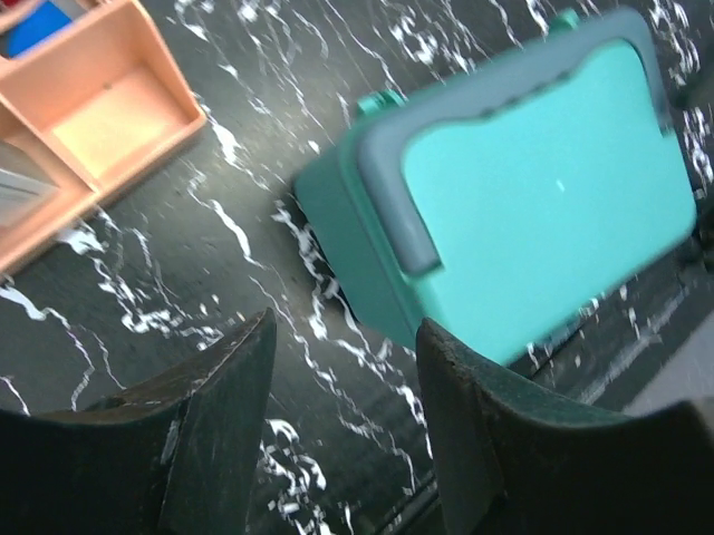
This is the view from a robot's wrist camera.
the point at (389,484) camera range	40 centimeters
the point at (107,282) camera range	31 centimeters
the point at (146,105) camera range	31 centimeters
